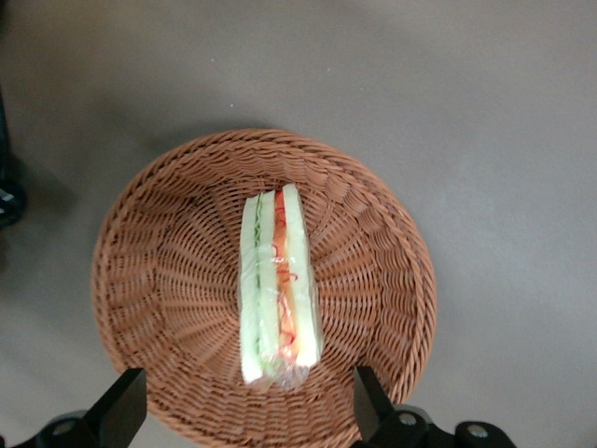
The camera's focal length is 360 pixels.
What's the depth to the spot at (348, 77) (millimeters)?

310

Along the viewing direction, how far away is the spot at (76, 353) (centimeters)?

39.0

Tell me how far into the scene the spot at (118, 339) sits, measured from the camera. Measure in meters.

0.325

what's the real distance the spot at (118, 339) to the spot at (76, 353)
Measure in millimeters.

109

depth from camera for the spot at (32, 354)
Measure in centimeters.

39.7

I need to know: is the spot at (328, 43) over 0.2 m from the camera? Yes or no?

yes

